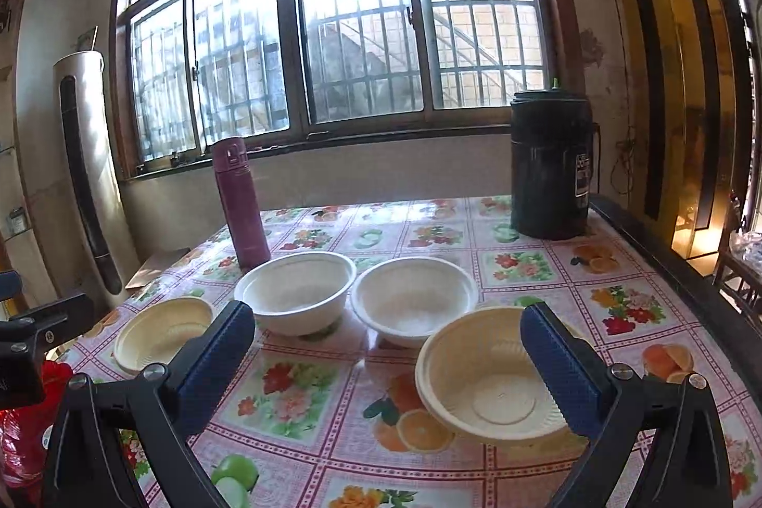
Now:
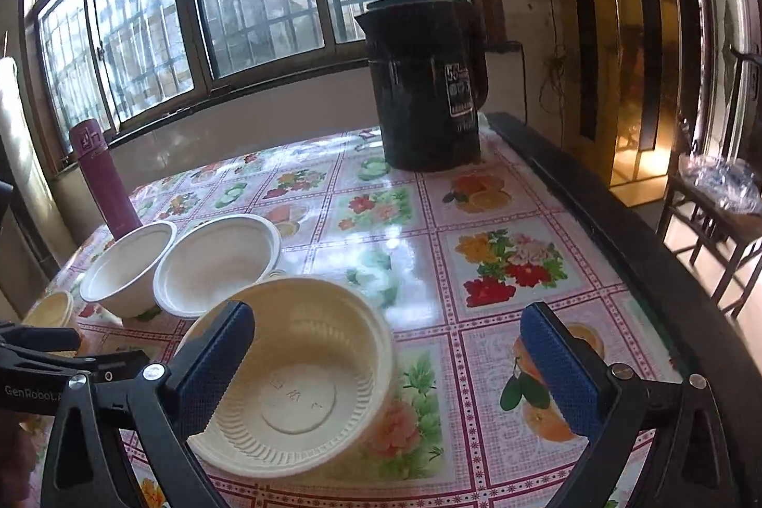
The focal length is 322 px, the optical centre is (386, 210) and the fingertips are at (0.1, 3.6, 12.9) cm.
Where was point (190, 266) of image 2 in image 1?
[379, 295]
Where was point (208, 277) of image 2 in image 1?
[395, 307]
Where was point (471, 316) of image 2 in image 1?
[612, 340]
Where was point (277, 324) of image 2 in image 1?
[483, 344]
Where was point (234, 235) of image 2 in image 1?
[419, 273]
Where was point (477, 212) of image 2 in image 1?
[598, 273]
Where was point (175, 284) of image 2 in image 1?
[369, 310]
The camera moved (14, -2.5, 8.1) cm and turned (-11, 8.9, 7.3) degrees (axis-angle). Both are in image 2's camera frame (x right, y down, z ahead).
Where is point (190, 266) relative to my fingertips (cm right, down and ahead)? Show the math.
Same point in image 1: (379, 295)
Lens distortion: too large to triangulate
Estimated depth ~ 27.9 cm
Right of the camera ~ -19.9 cm
Down from the camera ~ 5.6 cm
From the fingertips = (right, down, depth) - fingertips = (-19.9, 5.6, 27.9) - (0.1, 3.6, 12.9) = (-20.0, 2.0, 15.0) cm
Between the fingers? no
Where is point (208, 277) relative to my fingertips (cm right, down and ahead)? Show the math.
Same point in image 1: (395, 307)
Lens distortion: too large to triangulate
Estimated depth ~ 29.3 cm
Right of the camera ~ -18.6 cm
Down from the camera ~ 7.0 cm
From the fingertips = (right, down, depth) - fingertips = (-18.6, 7.0, 29.3) - (0.1, 3.6, 12.9) = (-18.7, 3.4, 16.4) cm
Between the fingers? no
